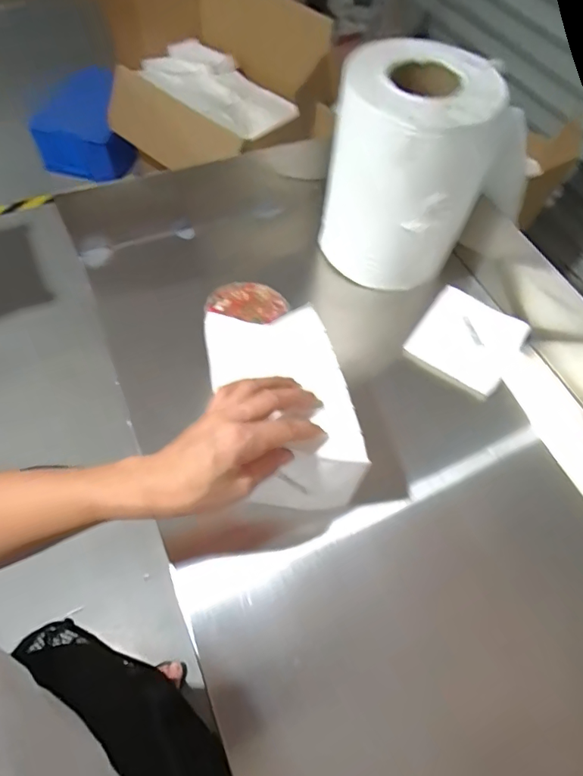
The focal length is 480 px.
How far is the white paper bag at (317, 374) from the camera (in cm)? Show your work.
Edge pixels: (252, 322), (311, 511)
Real size ≈ 19.5 cm
Size in pixels = √((311 - 252)² + (511 - 322)²) = 198 px
Depth = focal length × real size / size in pixels = 480 × 19.5 / 198 = 47.3 cm
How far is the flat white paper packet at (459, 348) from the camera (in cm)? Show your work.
Edge pixels: (421, 318), (510, 365)
Real size ≈ 13.0 cm
Size in pixels = √((510 - 421)² + (365 - 318)²) = 101 px
Depth = focal length × real size / size in pixels = 480 × 13.0 / 101 = 61.8 cm
